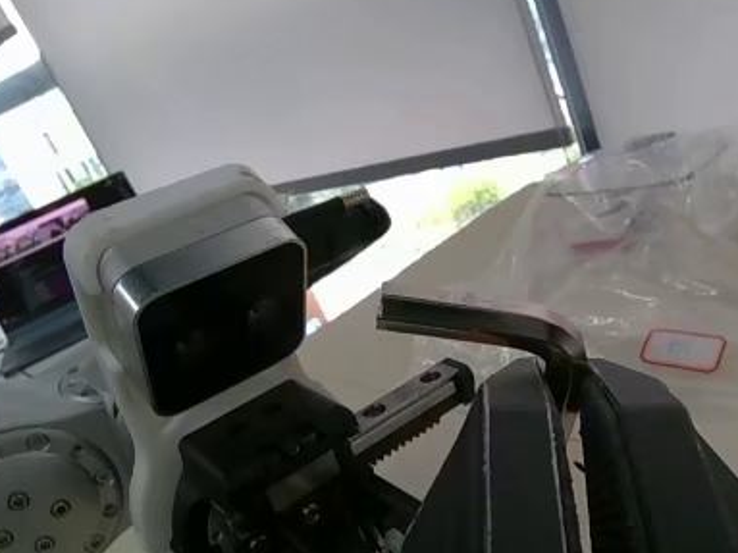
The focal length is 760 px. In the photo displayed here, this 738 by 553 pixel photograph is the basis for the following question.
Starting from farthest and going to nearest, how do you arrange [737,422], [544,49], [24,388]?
[544,49]
[737,422]
[24,388]

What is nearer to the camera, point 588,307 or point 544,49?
point 588,307

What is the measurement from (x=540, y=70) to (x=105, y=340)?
98.0cm

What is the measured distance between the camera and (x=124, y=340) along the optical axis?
0.168m

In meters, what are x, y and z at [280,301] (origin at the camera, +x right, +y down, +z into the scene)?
(-0.019, 0.006, 0.178)

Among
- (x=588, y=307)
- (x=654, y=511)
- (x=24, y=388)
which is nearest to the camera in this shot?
(x=654, y=511)

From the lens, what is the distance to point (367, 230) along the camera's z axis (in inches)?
8.35

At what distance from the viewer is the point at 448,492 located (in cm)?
6.9

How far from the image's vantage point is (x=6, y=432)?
9.08 inches

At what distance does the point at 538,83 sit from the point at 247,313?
0.990m

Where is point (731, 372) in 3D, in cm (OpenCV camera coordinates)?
(20.6, 5.4, 41.2)

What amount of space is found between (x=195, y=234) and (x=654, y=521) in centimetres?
12.5

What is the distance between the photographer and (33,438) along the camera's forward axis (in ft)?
0.756

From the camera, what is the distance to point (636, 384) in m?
0.083

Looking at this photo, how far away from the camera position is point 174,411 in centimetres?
18.1

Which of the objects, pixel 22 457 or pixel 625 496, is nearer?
pixel 625 496

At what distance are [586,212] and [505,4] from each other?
1.655 feet

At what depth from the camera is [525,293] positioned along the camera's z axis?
60.3 cm

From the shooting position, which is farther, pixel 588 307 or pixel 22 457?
pixel 588 307

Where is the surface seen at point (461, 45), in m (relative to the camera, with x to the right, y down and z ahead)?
(0.138, -0.333, 1.129)

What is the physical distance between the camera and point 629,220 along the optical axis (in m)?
0.608

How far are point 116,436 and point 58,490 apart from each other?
22mm
